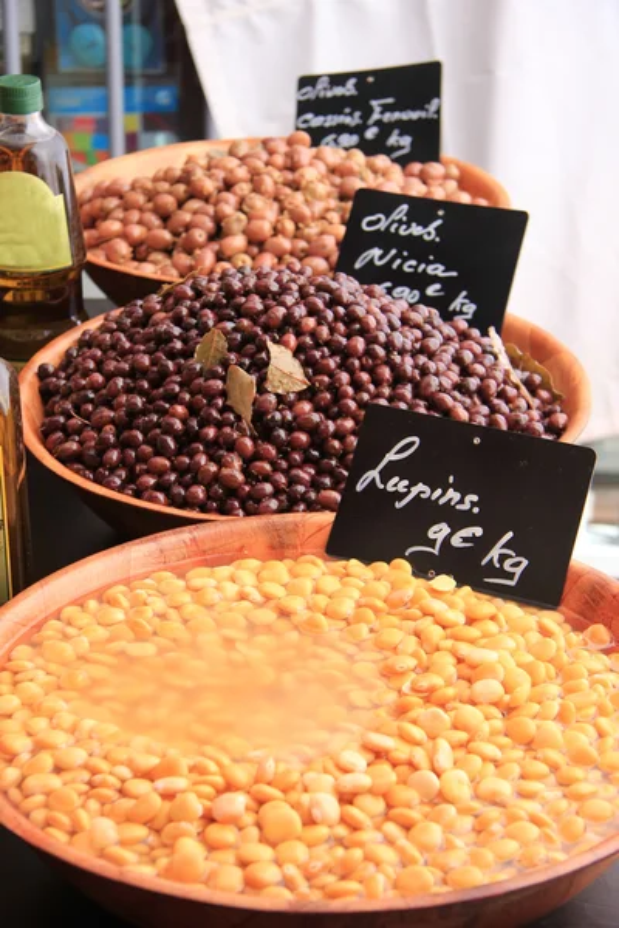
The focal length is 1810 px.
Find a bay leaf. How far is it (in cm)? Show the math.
Location: (508, 365)
Endpoints: (489, 328), (531, 407)
Span in pixels = √((531 - 489)² + (407 - 328)²) = 89 px
Physical span ≈ 5.7 cm
Distance from the camera = focal length · physical span / span in pixels = 1810 · 5.7 / 89 = 115.9 cm
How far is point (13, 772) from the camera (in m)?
0.808
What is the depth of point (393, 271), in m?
1.230
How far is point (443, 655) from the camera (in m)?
0.881
